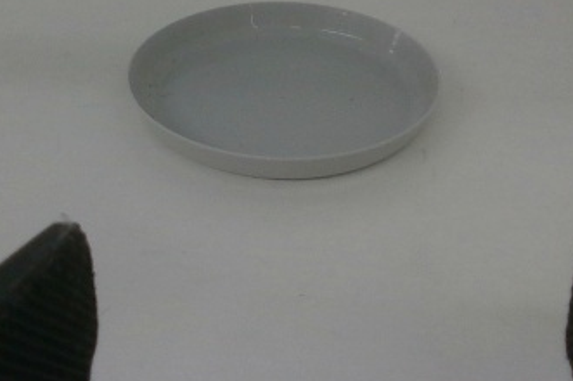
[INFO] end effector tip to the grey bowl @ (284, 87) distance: 36.2 cm
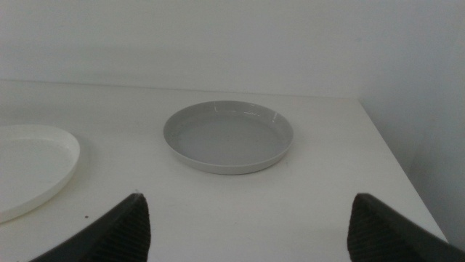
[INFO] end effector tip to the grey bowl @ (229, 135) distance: 36.6 cm
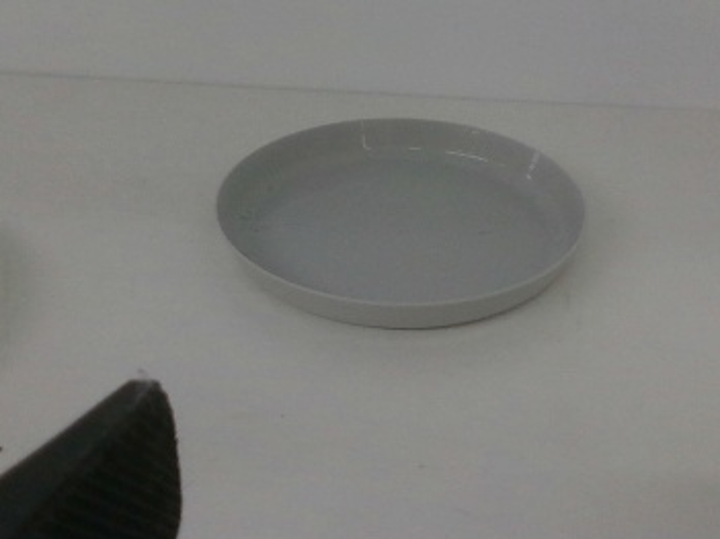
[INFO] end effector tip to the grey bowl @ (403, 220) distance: 36.1 cm
